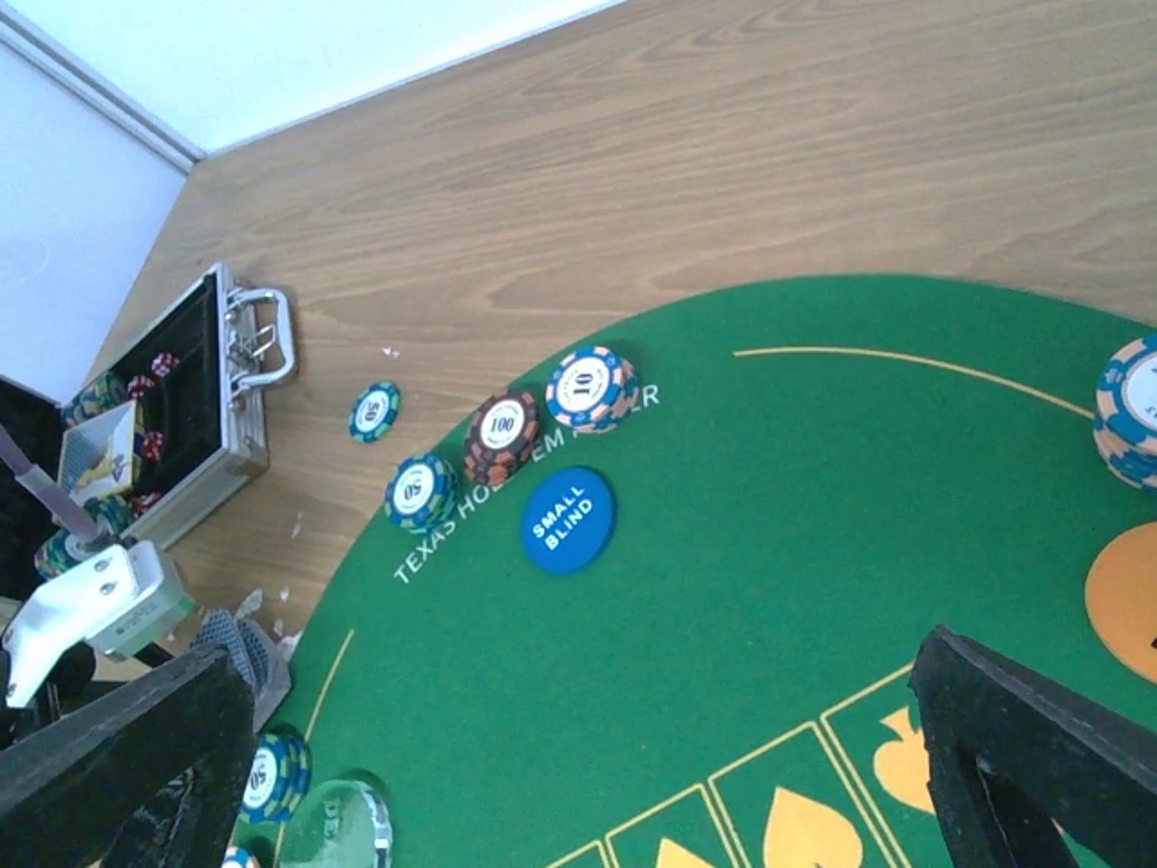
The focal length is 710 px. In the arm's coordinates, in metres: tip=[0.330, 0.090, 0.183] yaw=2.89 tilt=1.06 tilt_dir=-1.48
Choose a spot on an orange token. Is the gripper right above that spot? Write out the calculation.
Orange token: at (1125, 601)
Going straight down, the gripper lands at: (859, 762)
Offset right in the image ≈ 0.083 m
Offset up in the image ≈ 0.038 m
Image right, in the arm's axes = (cos(yaw), sin(yaw)) = (cos(2.89), sin(2.89)) = (-0.969, 0.249)
Image up, in the arm's axes = (-sin(yaw), cos(yaw)) = (-0.249, -0.969)
Move = offset right · image right + offset up · image up = 0.083 · (-0.969, 0.249) + 0.038 · (-0.249, -0.969) = (-0.090, -0.016) m
New position = tip + move = (0.330, 0.090) + (-0.090, -0.016) = (0.240, 0.074) m
Length of the move = √((-0.090)² + (-0.016)²) = 0.091 m
Lined up (within 0.02 m)? 0.091 ≥ 0.02, so no
